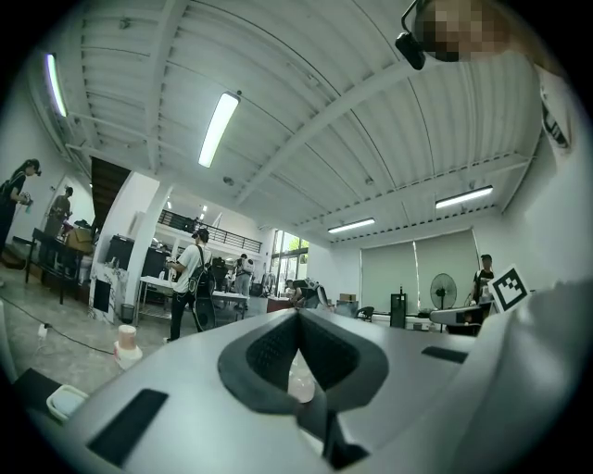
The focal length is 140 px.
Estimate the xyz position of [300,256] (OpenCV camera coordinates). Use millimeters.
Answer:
(184, 816, 6017)

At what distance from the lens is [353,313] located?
3937mm

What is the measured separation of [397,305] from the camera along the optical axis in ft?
9.87

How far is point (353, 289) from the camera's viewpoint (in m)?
4.58

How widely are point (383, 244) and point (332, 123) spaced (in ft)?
13.28

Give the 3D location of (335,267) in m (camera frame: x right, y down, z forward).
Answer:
(1.536, 1.130, 5.277)

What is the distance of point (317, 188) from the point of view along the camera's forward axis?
2.68 meters

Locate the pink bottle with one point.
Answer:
(127, 340)

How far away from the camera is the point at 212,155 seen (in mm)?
1617

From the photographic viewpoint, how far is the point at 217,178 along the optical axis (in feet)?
8.51

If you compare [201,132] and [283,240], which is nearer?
[201,132]

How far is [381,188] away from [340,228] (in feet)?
4.49

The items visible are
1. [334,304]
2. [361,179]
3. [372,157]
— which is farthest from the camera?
[334,304]

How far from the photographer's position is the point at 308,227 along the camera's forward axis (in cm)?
410.5

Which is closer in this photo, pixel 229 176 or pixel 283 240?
pixel 229 176

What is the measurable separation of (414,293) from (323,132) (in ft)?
15.32

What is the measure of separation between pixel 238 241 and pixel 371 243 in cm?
550.8

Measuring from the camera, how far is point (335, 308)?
14.176ft
